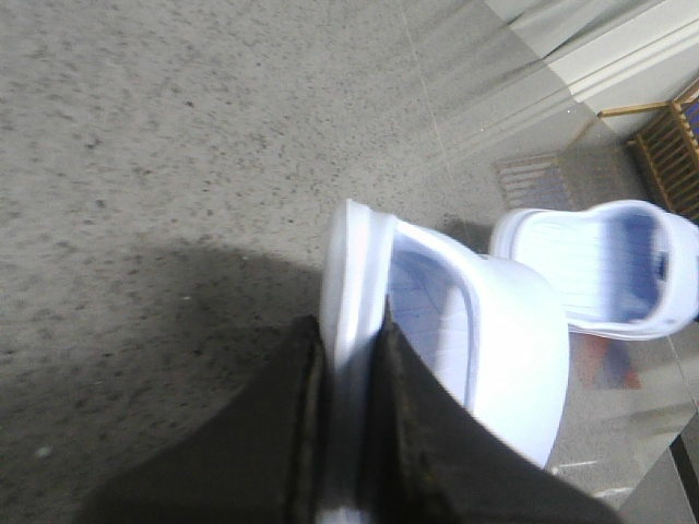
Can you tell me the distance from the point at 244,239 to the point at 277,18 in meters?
0.16

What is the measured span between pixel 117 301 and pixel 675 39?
3.666 feet

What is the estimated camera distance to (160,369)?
0.612ft

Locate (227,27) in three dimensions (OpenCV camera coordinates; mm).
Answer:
(-65, -112, 287)

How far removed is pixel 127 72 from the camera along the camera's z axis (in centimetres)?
22.4

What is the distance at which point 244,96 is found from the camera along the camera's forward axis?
0.28 metres

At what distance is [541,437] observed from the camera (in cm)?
18.0

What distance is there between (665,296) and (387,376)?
0.36 m

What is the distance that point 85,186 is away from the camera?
190mm

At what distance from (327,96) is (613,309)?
26.5 cm

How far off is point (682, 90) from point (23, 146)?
1322 mm

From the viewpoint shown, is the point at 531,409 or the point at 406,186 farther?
the point at 406,186

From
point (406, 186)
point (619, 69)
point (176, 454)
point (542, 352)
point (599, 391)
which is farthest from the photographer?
point (619, 69)

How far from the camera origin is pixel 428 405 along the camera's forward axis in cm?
8.4

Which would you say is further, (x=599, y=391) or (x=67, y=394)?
(x=599, y=391)

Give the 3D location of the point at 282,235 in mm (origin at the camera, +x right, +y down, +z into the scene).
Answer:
(-33, -1, 259)

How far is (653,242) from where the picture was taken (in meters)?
0.40

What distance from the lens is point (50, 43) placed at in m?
0.20

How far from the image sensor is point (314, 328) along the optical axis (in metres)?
0.12

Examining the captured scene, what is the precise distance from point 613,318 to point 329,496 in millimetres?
354

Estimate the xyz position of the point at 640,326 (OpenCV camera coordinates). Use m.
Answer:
(0.206, 0.063, 0.383)

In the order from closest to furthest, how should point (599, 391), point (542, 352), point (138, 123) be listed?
point (542, 352) → point (138, 123) → point (599, 391)

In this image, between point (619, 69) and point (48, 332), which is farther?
point (619, 69)
